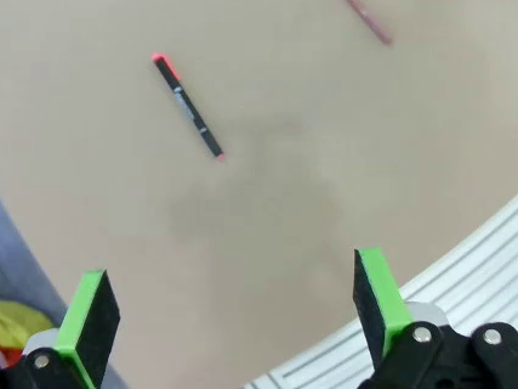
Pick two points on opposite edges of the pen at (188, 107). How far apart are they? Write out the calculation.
True size ≈ 13.3 cm
Edges: (157, 54), (218, 157)
Apparent size = sqrt((218 - 157)^2 + (157 - 54)^2) = 120 px
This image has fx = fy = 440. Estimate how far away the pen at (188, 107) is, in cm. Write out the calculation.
Depth = focal length * true size / apparent size = 440 * 13.3 / 120 = 48.8 cm
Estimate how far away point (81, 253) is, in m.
0.497
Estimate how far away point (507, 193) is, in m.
0.439
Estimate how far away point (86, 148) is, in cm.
49.5
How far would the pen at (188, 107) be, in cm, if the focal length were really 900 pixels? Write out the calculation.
Depth = focal length * true size / apparent size = 900 * 13.3 / 120 = 99.8 cm
